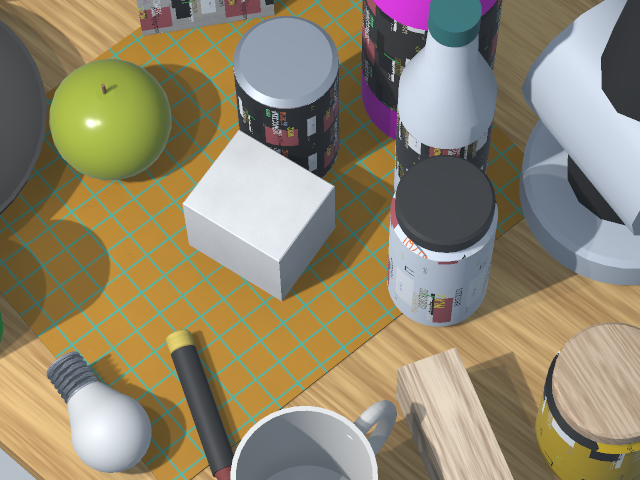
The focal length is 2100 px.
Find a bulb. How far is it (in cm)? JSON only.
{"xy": [100, 417], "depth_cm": 128.9}
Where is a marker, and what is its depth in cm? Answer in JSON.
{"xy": [201, 403], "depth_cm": 132.7}
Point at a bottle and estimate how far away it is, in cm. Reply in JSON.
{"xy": [446, 91], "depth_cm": 124.6}
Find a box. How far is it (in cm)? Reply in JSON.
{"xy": [260, 214], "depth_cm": 132.9}
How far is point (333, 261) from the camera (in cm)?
138.5
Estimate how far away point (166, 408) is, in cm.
134.4
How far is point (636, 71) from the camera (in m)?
1.219
